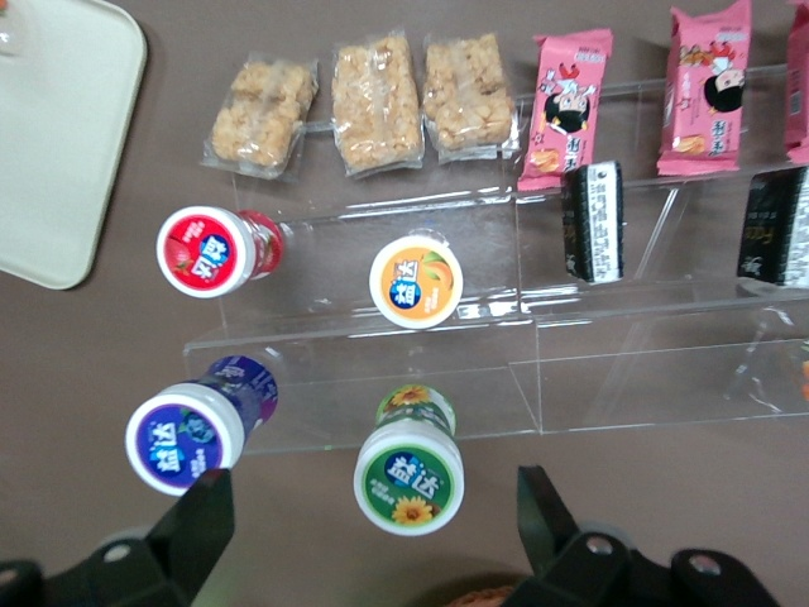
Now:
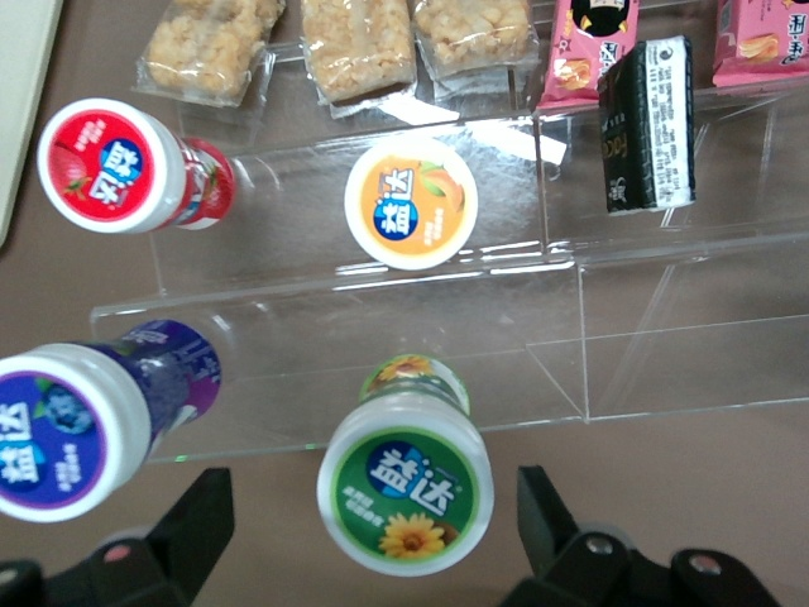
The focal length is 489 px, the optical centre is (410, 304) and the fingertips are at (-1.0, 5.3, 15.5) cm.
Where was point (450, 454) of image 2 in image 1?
[437, 461]
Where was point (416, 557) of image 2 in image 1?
[414, 523]
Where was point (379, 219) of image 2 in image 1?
[393, 294]
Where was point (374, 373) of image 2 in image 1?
[388, 397]
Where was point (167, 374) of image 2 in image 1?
[249, 400]
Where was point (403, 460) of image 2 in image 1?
[407, 464]
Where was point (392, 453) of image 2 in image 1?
[400, 459]
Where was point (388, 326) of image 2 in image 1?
[399, 360]
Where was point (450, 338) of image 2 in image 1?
[443, 370]
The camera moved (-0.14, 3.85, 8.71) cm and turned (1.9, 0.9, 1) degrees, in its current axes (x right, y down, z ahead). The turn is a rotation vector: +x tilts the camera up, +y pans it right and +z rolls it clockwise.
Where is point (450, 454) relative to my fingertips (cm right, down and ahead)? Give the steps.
Same point in image 1: (437, 461)
Lens distortion: small
Without the rotation = (437, 461) rotated by (-1.9, -0.9, -1) degrees = (432, 479)
Parallax in y = 479 - 454 = 25 px
Pixels from centre = 479 - 304 = 175 px
Depth = (focal length * move down - pixels from centre * move ahead) / parallax = (489 * 3.85 - 175 * 8.71) / 25 = (1882.65 - 1524.25) / 25 = 358.4 / 25 = 14.3 cm
Right of the camera = (x - centre x) * depth / focal length = (450 - 410) * 14.3 / 489 = 1.2 cm
Down from the camera = (y - centre y) * depth / focal length = (454 - 304) * 14.3 / 489 = 4.4 cm
From the fingertips = (right, down, depth) - fingertips = (1.2, 4.4, 14.3) - (-1.0, 5.3, 15.5) = (2.2, -0.9, -1.2) cm
Between the fingers? maybe
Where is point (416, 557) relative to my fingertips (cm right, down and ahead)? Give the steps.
Same point in image 1: (414, 523)
Lens distortion: small
Without the rotation = (414, 523) rotated by (-1.9, -0.9, -1) degrees = (410, 543)
Parallax in y = 543 - 557 = -14 px
Pixels from centre = 543 - 304 = 239 px
Depth = (focal length * move down - pixels from centre * move ahead) / parallax = (489 * 3.85 - 239 * 8.71) / (-14) = (1882.65 - 2081.69) / (-14) = -199.04 / (-14) = 14.2 cm
Right of the camera = (x - centre x) * depth / focal length = (416 - 410) * 14.2 / 489 = 0.2 cm
Down from the camera = (y - centre y) * depth / focal length = (557 - 304) * 14.2 / 489 = 7.3 cm
From the fingertips = (right, down, depth) - fingertips = (0.2, 7.3, 14.2) - (-1.0, 5.3, 15.5) = (1.2, 2.0, -1.3) cm
Between the fingers? no
